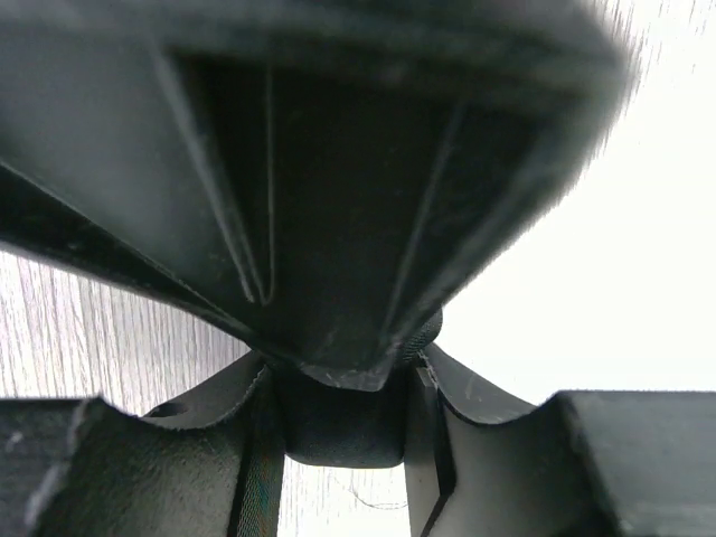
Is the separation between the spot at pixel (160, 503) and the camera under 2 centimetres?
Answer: No
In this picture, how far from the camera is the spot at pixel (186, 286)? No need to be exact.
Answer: Approximately 6 centimetres
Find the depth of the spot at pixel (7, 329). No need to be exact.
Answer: Approximately 15 centimetres
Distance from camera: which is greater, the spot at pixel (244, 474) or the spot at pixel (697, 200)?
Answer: The spot at pixel (697, 200)
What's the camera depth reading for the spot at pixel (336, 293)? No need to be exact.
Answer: Approximately 6 centimetres
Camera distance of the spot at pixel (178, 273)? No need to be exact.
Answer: Approximately 6 centimetres
